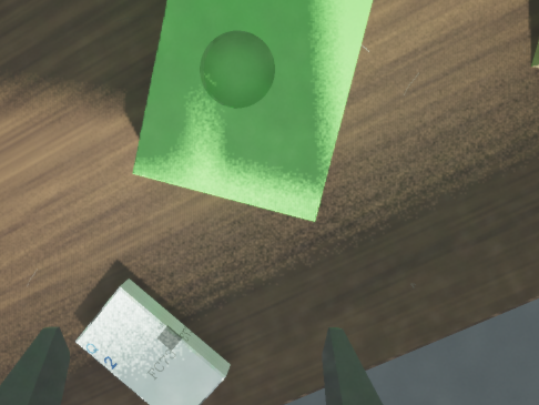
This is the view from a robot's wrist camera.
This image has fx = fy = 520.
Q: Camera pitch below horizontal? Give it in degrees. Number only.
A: 77
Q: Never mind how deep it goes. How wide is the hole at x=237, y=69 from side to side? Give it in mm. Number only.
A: 26
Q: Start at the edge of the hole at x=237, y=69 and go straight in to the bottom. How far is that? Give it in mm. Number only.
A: 6
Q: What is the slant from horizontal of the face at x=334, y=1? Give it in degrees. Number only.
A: 0
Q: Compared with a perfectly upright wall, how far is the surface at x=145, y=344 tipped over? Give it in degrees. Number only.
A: 90
